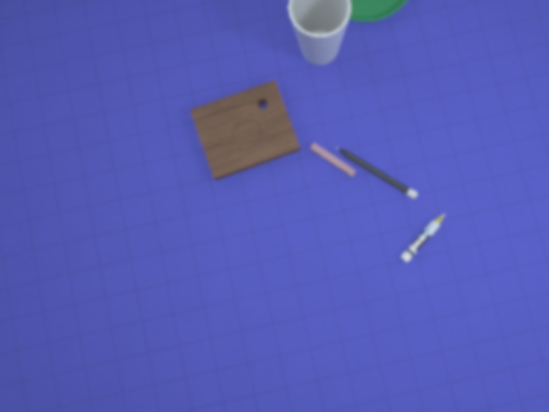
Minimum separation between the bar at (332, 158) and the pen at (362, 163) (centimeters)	1 centimeter
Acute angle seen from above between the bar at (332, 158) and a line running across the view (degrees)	35°
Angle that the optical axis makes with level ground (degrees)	81°
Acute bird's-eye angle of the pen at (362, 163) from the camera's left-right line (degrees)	33°
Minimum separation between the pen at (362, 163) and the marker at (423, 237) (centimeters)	4 centimeters
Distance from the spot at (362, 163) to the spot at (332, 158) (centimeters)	4 centimeters
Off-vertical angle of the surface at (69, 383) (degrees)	90°
